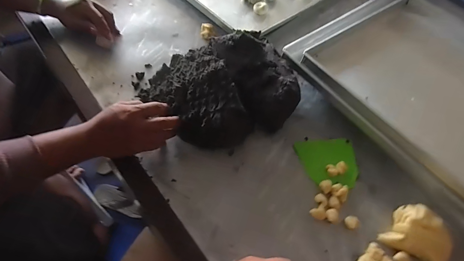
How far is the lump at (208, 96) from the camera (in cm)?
56.2
